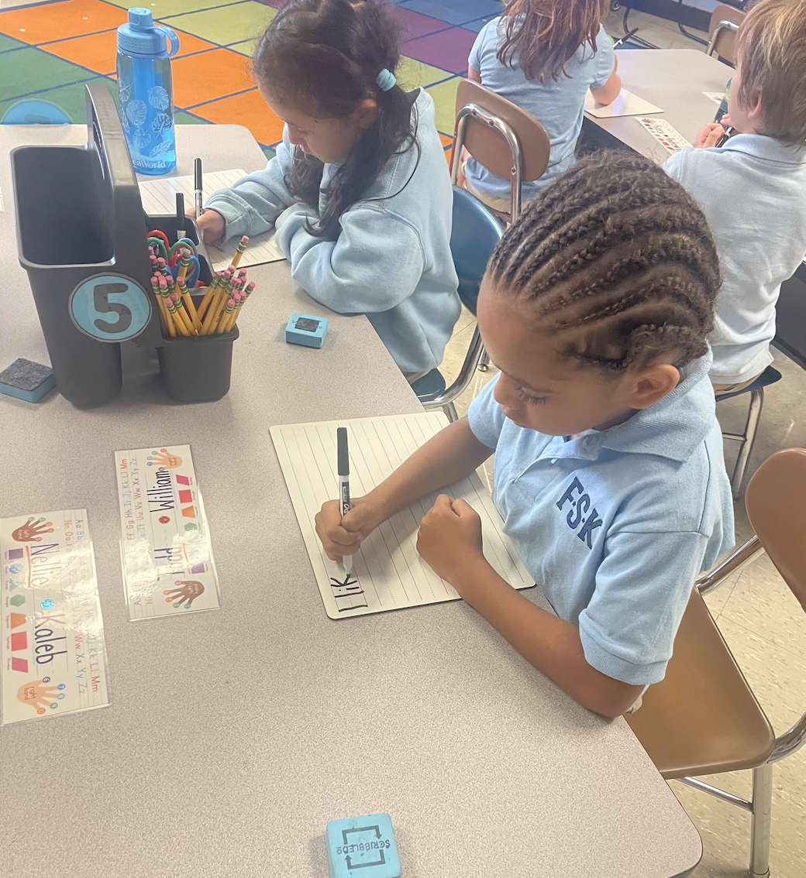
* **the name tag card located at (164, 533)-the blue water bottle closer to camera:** the name tag card
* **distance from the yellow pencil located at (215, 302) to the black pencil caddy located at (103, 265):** 11.9cm
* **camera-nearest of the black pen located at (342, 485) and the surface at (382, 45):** the black pen located at (342, 485)
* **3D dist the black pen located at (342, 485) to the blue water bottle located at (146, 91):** 79.2cm
